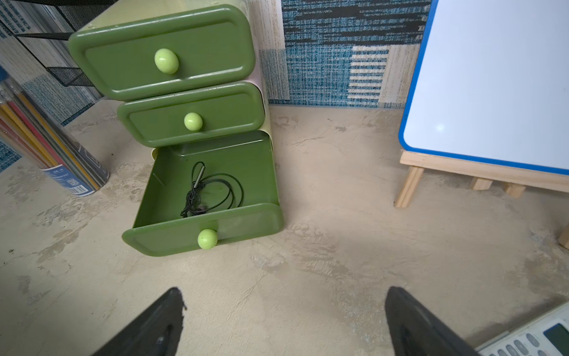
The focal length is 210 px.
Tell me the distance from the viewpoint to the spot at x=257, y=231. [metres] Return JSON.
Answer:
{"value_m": 0.294}
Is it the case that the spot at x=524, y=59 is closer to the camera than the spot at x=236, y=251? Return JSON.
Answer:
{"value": true}
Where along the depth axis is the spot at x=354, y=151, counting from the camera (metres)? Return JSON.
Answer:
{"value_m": 0.393}
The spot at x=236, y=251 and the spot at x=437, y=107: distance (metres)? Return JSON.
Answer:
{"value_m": 0.300}
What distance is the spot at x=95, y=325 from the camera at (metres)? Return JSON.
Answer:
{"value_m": 0.261}
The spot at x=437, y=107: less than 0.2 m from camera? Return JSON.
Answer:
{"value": false}
